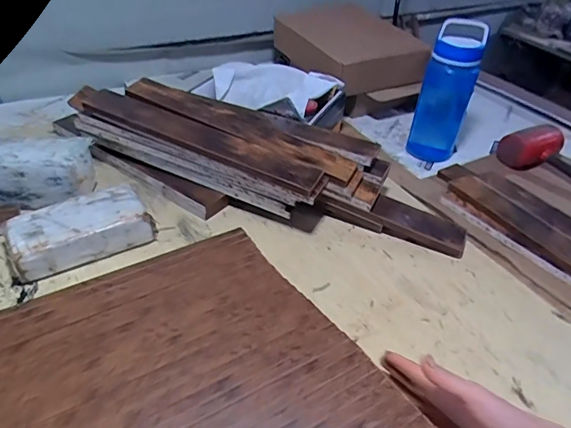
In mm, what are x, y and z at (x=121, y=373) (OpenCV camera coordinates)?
(-182, 178, 497)

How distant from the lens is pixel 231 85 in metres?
1.07

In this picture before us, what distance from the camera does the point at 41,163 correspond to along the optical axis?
74.9cm

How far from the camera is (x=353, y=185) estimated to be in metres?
0.80

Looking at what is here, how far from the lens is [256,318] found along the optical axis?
0.57 m

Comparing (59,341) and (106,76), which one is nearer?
(59,341)

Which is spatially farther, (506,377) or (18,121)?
(18,121)

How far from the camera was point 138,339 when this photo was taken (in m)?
0.53

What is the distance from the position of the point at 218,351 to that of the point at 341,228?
0.37 m

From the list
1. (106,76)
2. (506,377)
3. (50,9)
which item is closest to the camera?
(506,377)

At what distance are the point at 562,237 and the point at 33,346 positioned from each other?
2.734 ft

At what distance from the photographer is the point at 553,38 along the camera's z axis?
76.83 inches

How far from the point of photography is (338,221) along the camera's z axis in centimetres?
84.0

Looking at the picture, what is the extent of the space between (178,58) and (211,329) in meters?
1.00

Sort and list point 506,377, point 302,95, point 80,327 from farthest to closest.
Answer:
point 302,95 > point 506,377 > point 80,327

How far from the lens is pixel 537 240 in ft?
2.65

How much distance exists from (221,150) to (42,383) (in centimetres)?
43.6

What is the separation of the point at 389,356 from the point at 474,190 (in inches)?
19.24

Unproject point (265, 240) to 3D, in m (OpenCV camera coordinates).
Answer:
(-0.035, 0.046, 0.782)

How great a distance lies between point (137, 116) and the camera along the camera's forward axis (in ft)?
2.59

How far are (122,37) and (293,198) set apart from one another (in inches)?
33.70

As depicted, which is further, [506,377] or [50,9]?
[50,9]

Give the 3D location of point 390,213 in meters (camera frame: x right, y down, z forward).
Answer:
(0.182, -0.001, 0.802)
